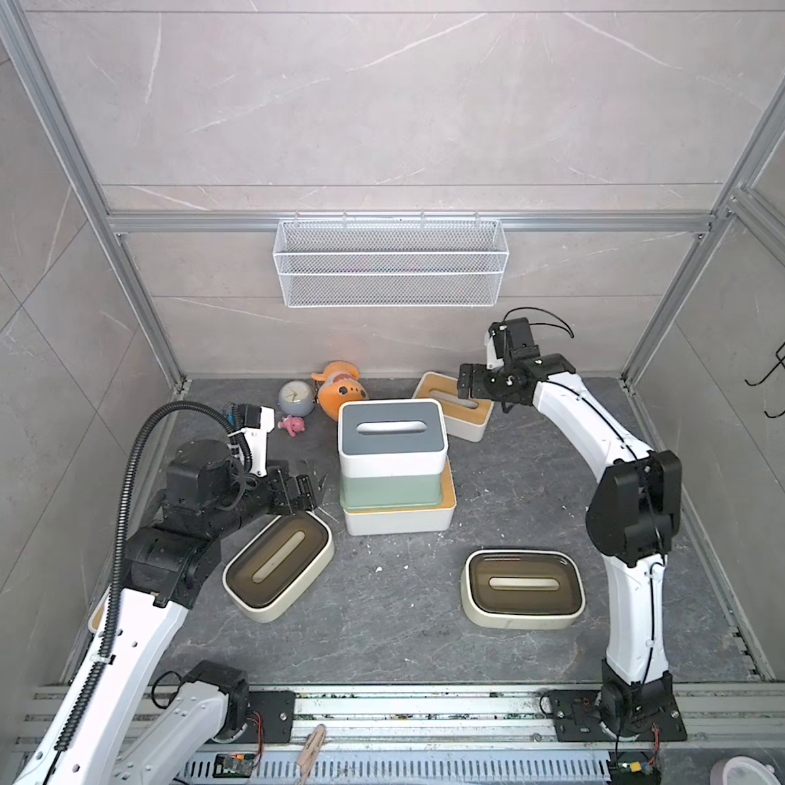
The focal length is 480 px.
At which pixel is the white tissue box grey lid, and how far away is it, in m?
(394, 436), 0.799 m
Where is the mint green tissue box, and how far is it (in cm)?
(360, 492), 86.0 cm
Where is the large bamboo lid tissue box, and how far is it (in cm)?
(403, 519), 91.3 cm
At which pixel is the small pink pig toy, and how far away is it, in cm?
(294, 425), 110.1 cm
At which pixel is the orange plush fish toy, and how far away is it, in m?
(339, 383), 1.082 m
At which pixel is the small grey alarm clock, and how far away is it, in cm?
(296, 397), 113.3 cm
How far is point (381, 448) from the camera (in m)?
0.776
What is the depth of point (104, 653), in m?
0.417
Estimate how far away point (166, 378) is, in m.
1.237
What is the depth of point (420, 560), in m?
0.921
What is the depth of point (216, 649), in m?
0.817
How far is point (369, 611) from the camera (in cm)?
85.8
